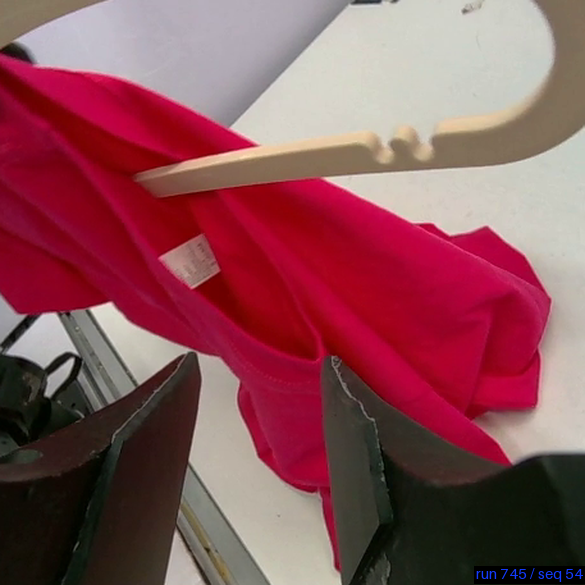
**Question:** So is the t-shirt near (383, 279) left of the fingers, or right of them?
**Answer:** Right.

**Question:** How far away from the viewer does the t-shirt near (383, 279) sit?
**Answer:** About 279 mm.

